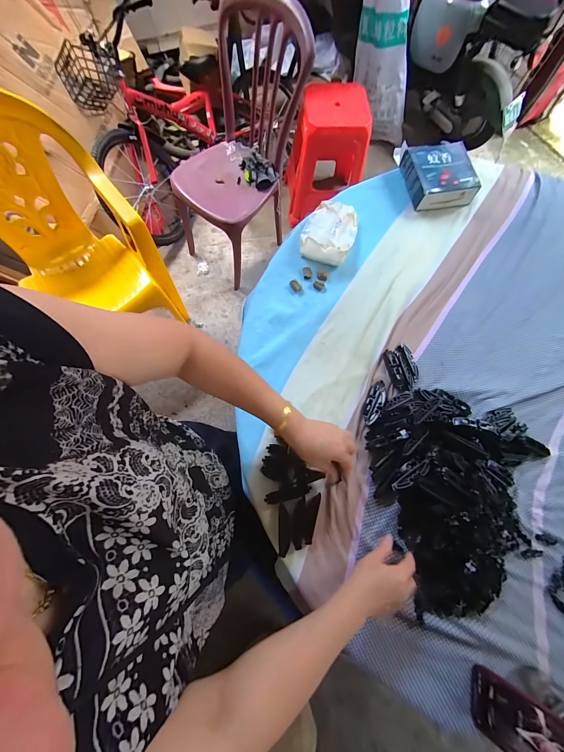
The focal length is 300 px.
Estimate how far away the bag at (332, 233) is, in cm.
65.5
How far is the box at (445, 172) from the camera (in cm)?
70.8
